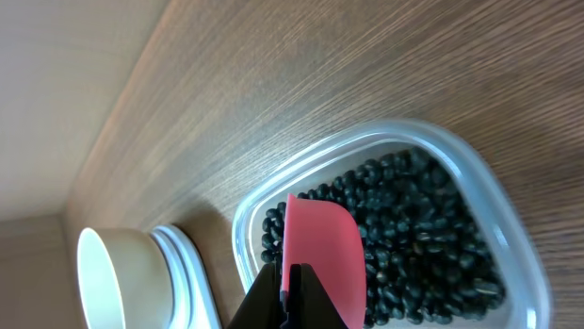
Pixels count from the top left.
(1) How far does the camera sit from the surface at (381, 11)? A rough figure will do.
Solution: 8 inches.
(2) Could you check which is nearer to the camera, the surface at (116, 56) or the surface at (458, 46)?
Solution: The surface at (458, 46).
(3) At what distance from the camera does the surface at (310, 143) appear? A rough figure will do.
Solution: 10 inches.
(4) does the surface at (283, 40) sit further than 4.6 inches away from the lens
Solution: Yes.
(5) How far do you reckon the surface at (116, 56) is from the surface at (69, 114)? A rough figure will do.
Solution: 7 inches.
